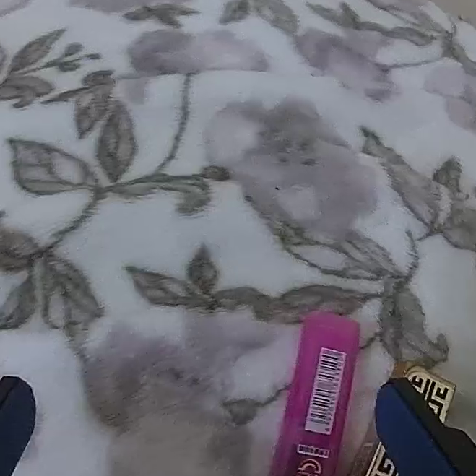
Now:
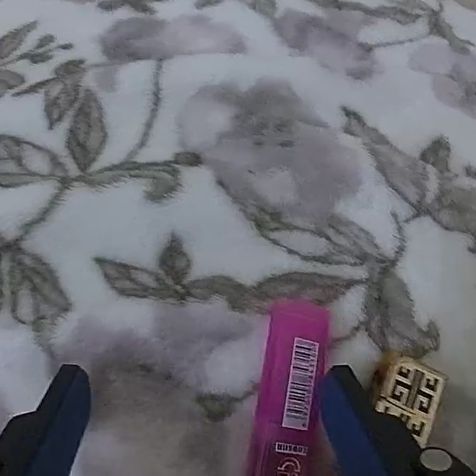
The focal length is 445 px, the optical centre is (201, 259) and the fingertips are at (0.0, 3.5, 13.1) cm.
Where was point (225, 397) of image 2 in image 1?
[249, 402]
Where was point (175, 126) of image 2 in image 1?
[202, 140]
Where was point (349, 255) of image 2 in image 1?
[366, 270]
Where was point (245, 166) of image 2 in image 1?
[271, 182]
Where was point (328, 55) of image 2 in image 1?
[347, 75]
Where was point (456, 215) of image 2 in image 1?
[466, 234]
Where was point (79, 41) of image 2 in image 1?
[107, 51]
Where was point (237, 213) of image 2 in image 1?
[263, 227]
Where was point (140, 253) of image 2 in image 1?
[170, 264]
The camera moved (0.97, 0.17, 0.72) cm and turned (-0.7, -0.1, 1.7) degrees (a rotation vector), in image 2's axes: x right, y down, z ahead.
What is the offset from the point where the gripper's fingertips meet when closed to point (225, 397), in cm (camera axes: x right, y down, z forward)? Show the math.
In image 1: (249, 402)
Lens distortion: small
With the camera's turn undone = (249, 402) rotated by (0.7, 0.1, -1.7) degrees = (254, 395)
Shift in x = 254 − 225 = 29 px
Pixels from centre = 254 − 201 = 53 px
Depth = (focal length × move right − pixels from centre × move ahead) ÷ shift = (445 × 0.97 − 53 × 0.72) ÷ 29 = (431.65 − 38.16) ÷ 29 = 393.49 ÷ 29 = 13.6 cm
Right of the camera ≈ 0.7 cm
Down from the camera ≈ 4.4 cm
From the fingertips = (right, down, depth) − fingertips = (0.7, 4.4, 13.6) − (0.0, 3.5, 13.1) = (0.7, 0.9, 0.5) cm
Between the fingers? maybe
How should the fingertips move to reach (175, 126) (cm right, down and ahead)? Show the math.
In image 1: (202, 140)
Lens distortion: small
With the camera's turn undone = (202, 140) rotated by (0.7, 0.1, -1.7) degrees = (199, 134)
Shift in x = 199 − 175 = 24 px
Pixels from centre = 199 − 201 = -2 px
Depth = (focal length × move right − pixels from centre × move ahead) ÷ shift = (445 × 0.97 − (-2) × 0.72) ÷ 24 = (431.65 − (-1.44)) ÷ 24 = 433.09 ÷ 24 = 18.0 cm
Right of the camera ≈ -1.1 cm
Down from the camera ≈ -5.6 cm
From the fingertips = (right, down, depth) − fingertips = (-1.1, -5.6, 18.0) − (0.0, 3.5, 13.1) = (-1.1, -9.1, 4.9) cm
Between the fingers? no
